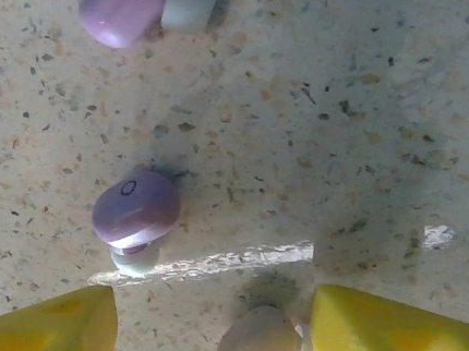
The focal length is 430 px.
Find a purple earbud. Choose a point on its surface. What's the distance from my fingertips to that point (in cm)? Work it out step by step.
Where the fingertips would meet: pixel (213, 306), depth: about 9.3 cm
Purple earbud: pixel (135, 212), depth: about 9.3 cm
Forward = object depth - fingertip depth = 9.3 - 9.3 = 0.0 cm
Right of the fingertips: about -1.7 cm
Down from the fingertips: about -2.1 cm
Distance = sqrt(forward^2 + right^2 + down^2) = sqrt(0.0^2 + (-1.7)^2 + (-2.1)^2) = 2.7 cm
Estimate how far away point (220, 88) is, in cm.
9.3
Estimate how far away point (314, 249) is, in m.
0.100
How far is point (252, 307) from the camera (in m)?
0.110
